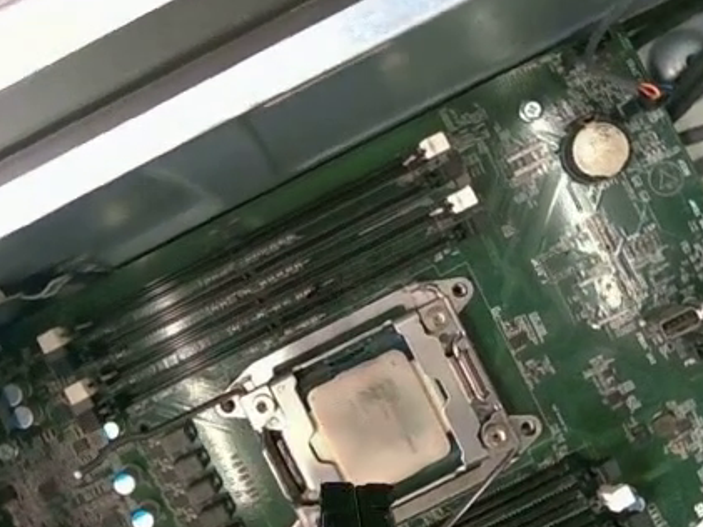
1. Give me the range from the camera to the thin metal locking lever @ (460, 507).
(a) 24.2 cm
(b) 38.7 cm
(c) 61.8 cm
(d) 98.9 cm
a
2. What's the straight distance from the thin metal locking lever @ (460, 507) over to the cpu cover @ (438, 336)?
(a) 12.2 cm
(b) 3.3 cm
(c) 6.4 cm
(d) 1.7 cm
c
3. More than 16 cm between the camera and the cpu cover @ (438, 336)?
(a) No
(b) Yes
b
